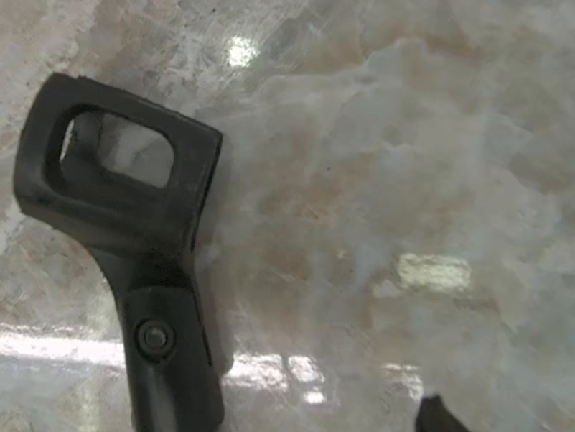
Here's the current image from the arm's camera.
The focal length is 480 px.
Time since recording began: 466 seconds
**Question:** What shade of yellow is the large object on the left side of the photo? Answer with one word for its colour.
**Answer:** Black

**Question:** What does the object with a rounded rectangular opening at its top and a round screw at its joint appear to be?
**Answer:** a microphone clip

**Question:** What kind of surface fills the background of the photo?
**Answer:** It is a glossy, marble-patterned surface in grey and beige tones.

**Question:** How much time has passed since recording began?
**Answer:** 466 seconds have passed since recording began.

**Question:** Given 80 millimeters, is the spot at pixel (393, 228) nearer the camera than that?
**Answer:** no

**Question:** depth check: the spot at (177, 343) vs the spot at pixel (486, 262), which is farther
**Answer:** the spot at pixel (486, 262)

